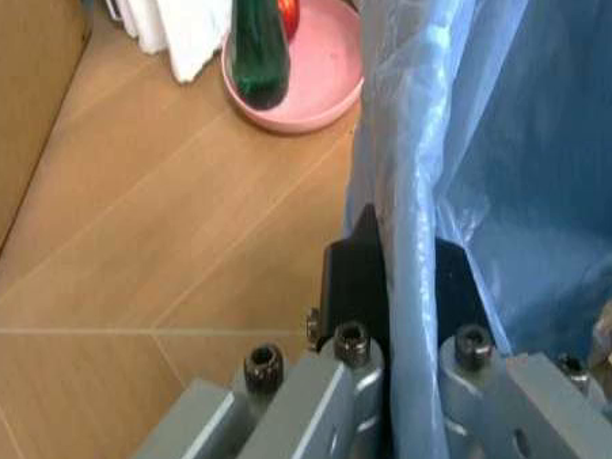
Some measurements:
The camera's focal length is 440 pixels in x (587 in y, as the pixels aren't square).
<question>camera to the spot at (216, 37) distance pls
[millimetres]</question>
<answer>About 622 mm from the camera.</answer>
<question>Does the spot at (273, 131) sit beyond the 400 mm mark from the camera?</question>
<answer>yes</answer>
<question>how much farther is the spot at (90, 116) compared to the spot at (97, 245)
[millimetres]</question>
<answer>Around 83 mm deeper.</answer>
<question>From this vantage point, how far off is the spot at (406, 3) (millimetres)?</question>
<answer>Maybe 109 mm.</answer>
<question>For the log: distance between the spot at (90, 116) and the spot at (323, 405) (millimetres)?</question>
<answer>Roughly 630 mm.</answer>
